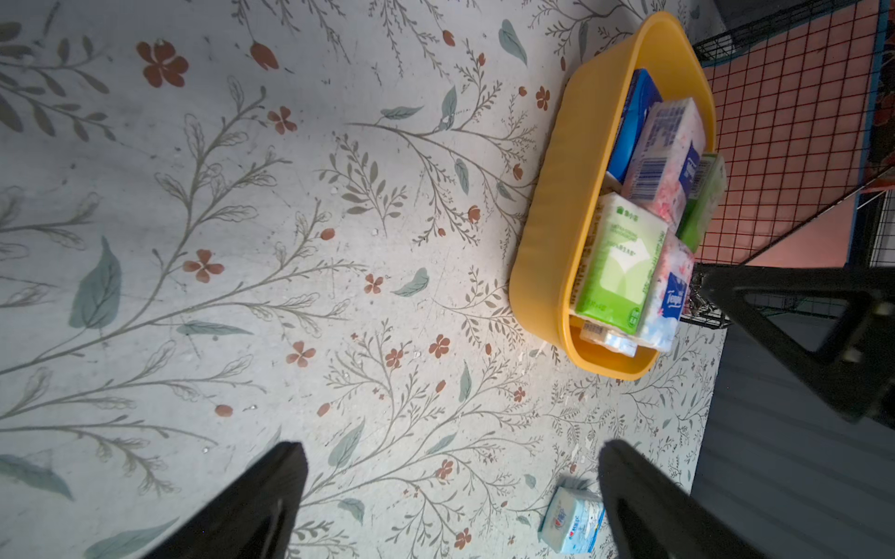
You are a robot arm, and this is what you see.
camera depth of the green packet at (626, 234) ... 188 millimetres
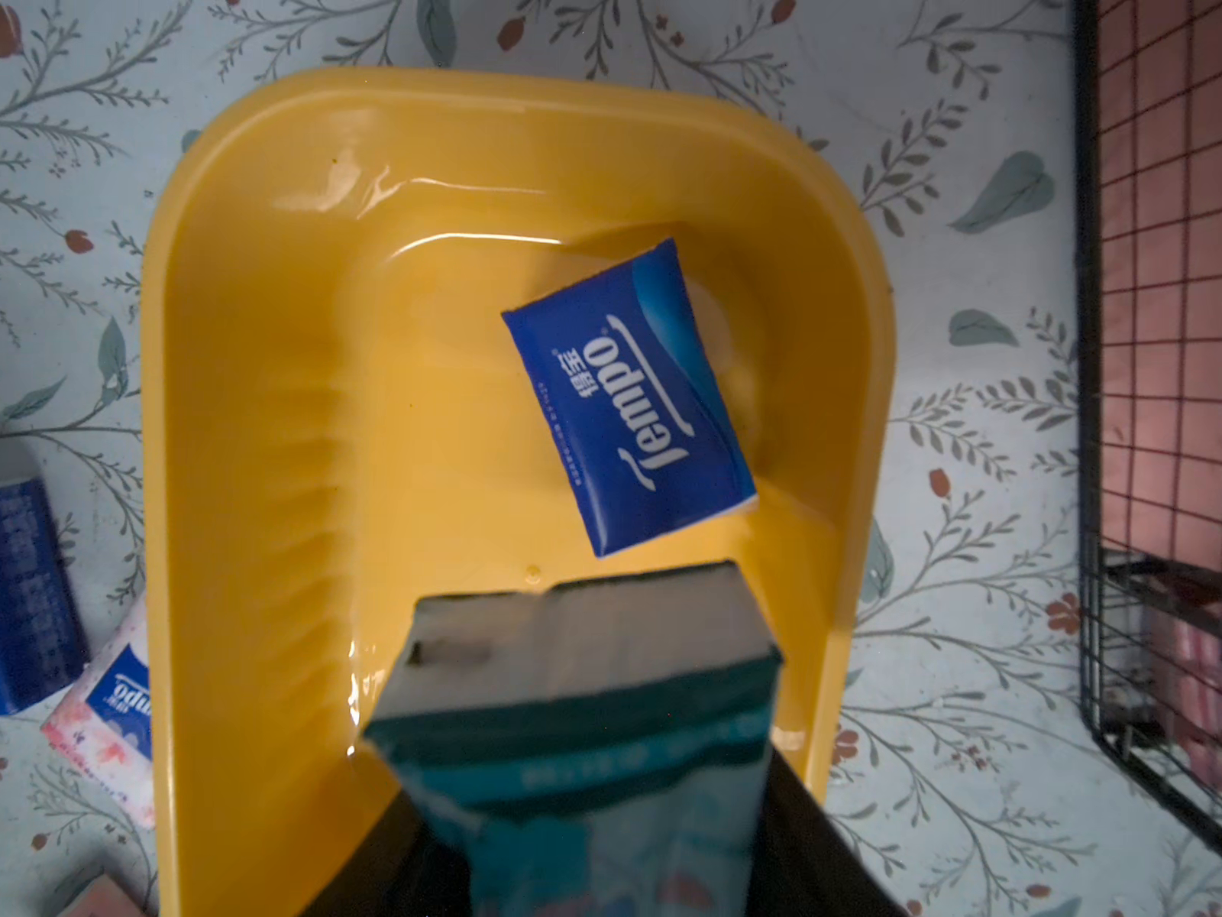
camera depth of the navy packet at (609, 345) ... 143 millimetres
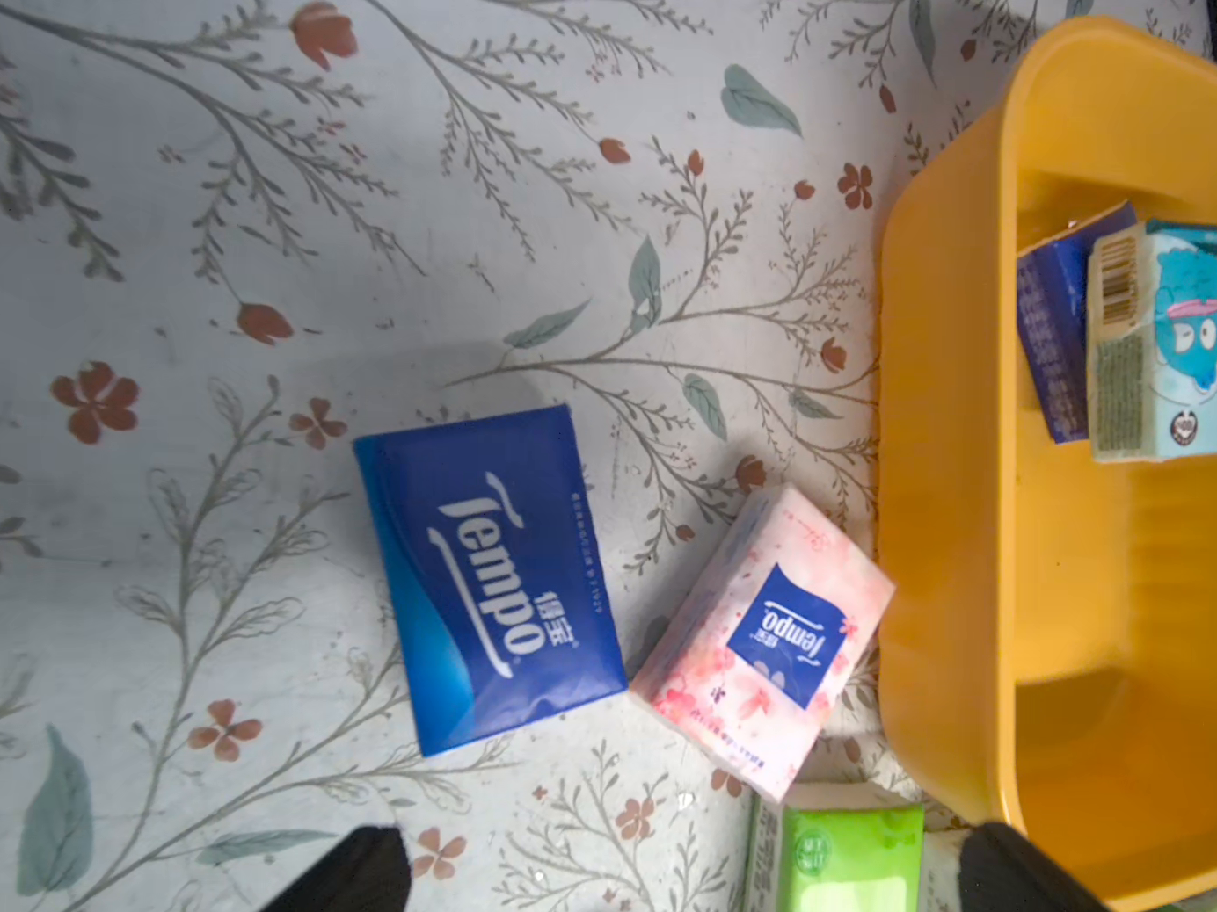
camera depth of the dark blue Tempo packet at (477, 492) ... 143 millimetres
